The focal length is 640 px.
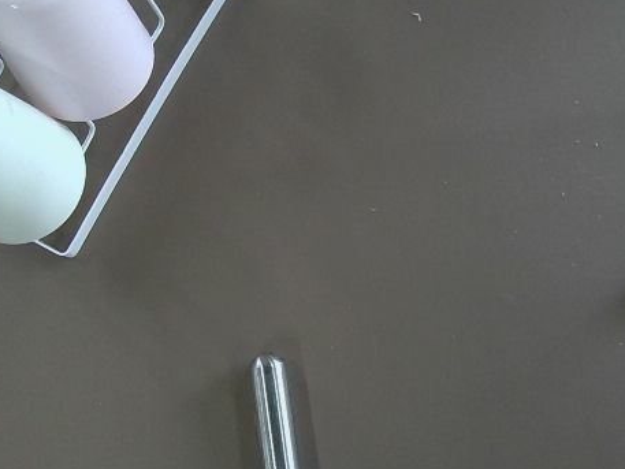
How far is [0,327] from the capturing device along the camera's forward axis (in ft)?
1.39

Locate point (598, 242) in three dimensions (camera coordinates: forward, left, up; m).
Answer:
(0.422, -0.189, -0.006)

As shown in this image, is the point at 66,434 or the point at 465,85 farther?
the point at 465,85

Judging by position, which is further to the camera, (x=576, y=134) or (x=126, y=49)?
(x=576, y=134)

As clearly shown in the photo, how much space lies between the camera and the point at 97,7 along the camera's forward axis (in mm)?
304

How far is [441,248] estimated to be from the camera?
0.42 meters

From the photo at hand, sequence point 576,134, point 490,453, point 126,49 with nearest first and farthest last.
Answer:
point 126,49, point 490,453, point 576,134

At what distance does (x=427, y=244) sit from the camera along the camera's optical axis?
0.42 m

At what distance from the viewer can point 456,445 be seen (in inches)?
15.93

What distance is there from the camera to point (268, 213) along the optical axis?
43.0 cm

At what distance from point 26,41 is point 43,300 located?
0.19 metres

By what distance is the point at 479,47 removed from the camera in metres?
0.44

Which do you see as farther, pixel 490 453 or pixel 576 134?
pixel 576 134

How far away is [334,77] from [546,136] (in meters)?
0.15

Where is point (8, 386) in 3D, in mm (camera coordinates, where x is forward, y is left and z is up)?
(416, 201, -101)

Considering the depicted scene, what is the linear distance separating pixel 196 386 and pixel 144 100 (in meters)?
0.20

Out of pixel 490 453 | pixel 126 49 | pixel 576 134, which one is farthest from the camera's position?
pixel 576 134

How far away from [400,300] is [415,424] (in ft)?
0.27

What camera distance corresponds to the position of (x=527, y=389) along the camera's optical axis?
40.9 cm

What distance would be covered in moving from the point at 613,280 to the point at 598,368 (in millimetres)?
58

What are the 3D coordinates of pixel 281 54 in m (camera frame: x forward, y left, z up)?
(0.446, 0.022, 0.125)

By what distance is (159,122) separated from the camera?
1.447 feet

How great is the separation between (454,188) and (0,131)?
0.28 metres
